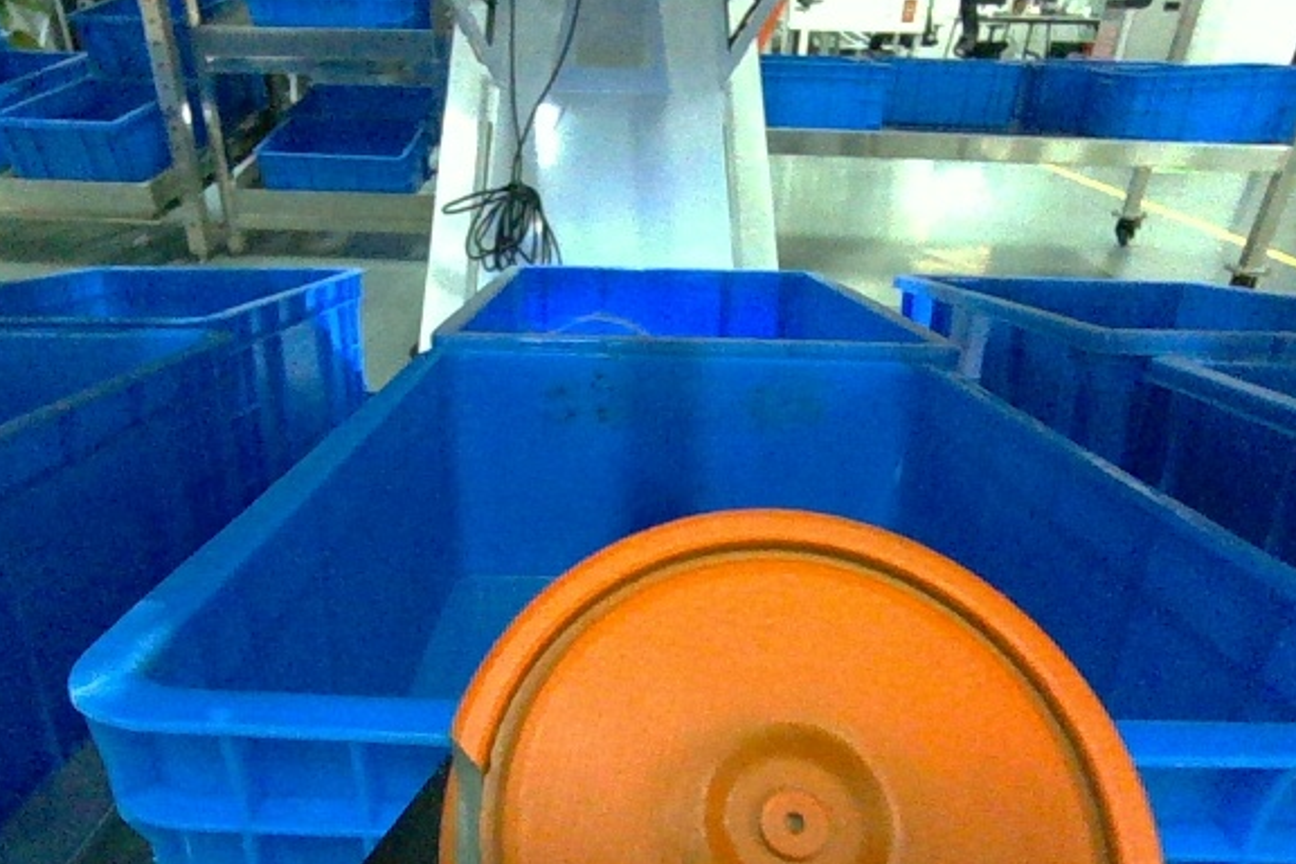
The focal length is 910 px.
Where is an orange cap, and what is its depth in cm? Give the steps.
Pixel: (793, 804)
Opposite edges: (453, 787), (1139, 787)
Apparent size = 1139 - 453 = 686 px
Real size: about 4.9 cm
Depth = focal length * real size / apparent size = 910 * 4.9 / 686 = 6.5 cm
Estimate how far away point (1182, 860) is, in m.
0.193
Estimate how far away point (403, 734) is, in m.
0.176
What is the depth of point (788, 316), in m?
1.014
